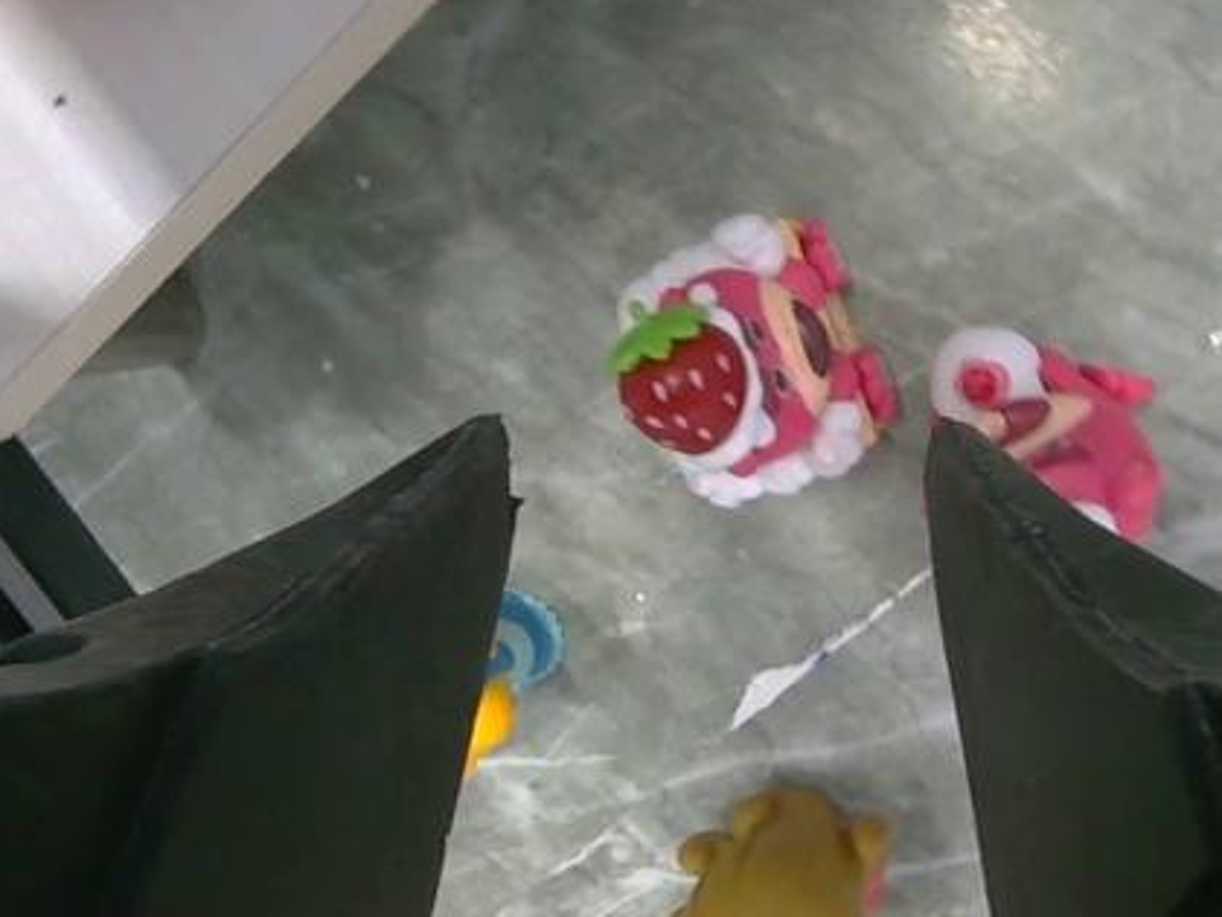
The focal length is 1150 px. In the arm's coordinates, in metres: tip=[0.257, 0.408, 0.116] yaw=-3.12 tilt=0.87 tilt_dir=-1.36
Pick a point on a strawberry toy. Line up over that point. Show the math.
Strawberry toy: at (740, 362)
Going straight down, the gripper lands at: (789, 405)
Gap right in the picture ≈ -0.006 m
Gap up in the picture ≈ 0.008 m
Picture right, in the arm's axes = (cos(yaw), sin(yaw)) = (cos(-3.12), sin(-3.12)) = (-1.000, -0.022)
Picture up, in the arm's axes = (-sin(yaw), cos(yaw)) = (0.022, -1.000)
Move = gap right * picture right + gap up * picture up = -0.006 * (-1.000, -0.022) + 0.008 * (0.022, -1.000) = (0.006, -0.008) m
Target = tip + move = (0.257, 0.408) + (0.006, -0.008) = (0.263, 0.400) m
Distance to move = sqrt(0.006^2 + (-0.008)^2) = 0.010 m
Lined up already (within 0.02 m)? 0.010 < 0.02, so yes
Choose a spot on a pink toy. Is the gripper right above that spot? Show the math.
Pink toy: at (1040, 414)
Going straight down, the gripper lands at: (789, 405)
Gap right in the picture ≈ 0.042 m
Gap up in the picture ≈ -0.001 m
Picture right, in the arm's axes = (cos(yaw), sin(yaw)) = (cos(-3.12), sin(-3.12)) = (-1.000, -0.022)
Picture up, in the arm's axes = (-sin(yaw), cos(yaw)) = (0.022, -1.000)
Move = gap right * picture right + gap up * picture up = 0.042 * (-1.000, -0.022) + (-0.001) * (0.022, -1.000) = (-0.042, 0.000) m
Target = tip + move = (0.257, 0.408) + (-0.042, 0.000) = (0.215, 0.408) m
Distance to move = sqrt((-0.042)^2 + 0.000^2) = 0.042 m
Lined up (within 0.02 m)? 0.042 >= 0.02, so no
